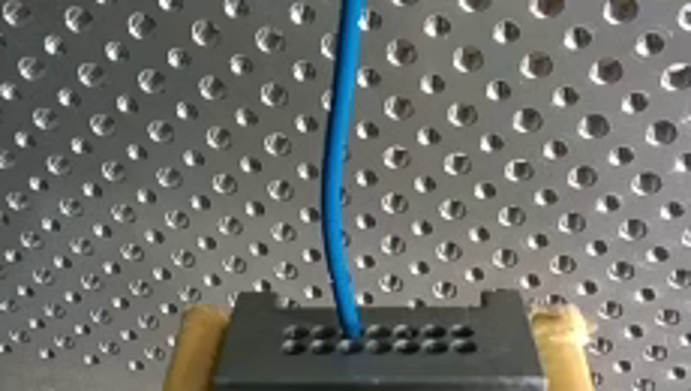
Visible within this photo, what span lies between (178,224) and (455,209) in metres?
0.101

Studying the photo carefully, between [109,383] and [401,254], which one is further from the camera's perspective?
[109,383]

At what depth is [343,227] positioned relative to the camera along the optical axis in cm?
31.9

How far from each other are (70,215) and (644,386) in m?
0.229

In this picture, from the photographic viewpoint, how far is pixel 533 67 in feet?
0.878

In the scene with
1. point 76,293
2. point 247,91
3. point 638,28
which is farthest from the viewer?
point 76,293

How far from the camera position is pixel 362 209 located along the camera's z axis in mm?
311

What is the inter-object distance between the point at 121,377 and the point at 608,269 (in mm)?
214

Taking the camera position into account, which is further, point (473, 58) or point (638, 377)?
point (638, 377)

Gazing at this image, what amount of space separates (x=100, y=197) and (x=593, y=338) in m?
0.188

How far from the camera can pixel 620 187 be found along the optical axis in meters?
0.288

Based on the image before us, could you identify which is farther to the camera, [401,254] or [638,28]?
[401,254]

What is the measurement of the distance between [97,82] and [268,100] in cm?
5.6

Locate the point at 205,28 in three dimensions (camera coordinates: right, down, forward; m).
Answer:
(-0.043, -0.051, 0.279)

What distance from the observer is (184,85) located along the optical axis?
0.290 meters

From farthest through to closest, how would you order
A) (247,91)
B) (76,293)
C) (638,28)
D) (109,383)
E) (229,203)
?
(109,383)
(76,293)
(229,203)
(247,91)
(638,28)

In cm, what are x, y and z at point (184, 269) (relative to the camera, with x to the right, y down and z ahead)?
(-6.1, 2.8, 34.4)

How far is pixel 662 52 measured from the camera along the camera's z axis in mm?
254

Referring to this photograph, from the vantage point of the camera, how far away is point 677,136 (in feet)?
0.889

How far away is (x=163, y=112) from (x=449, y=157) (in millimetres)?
94

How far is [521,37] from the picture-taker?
10.18 inches

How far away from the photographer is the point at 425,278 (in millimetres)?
329

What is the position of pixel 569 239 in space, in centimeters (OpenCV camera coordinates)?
(7.6, 1.5, 30.6)
